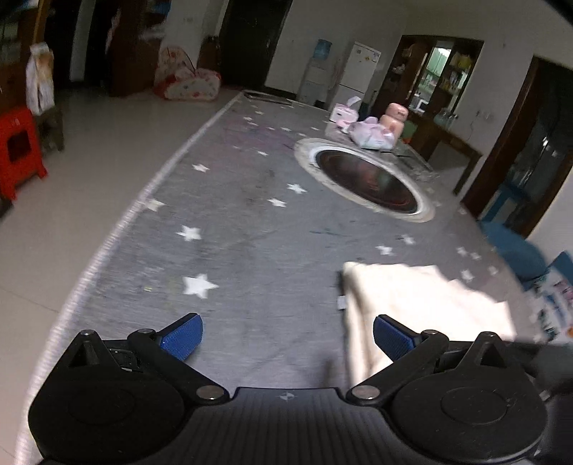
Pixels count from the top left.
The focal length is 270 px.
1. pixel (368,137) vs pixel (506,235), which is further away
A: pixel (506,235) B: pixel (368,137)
A
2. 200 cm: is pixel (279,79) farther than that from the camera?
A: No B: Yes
B
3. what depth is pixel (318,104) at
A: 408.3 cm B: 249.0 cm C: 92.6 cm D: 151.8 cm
A
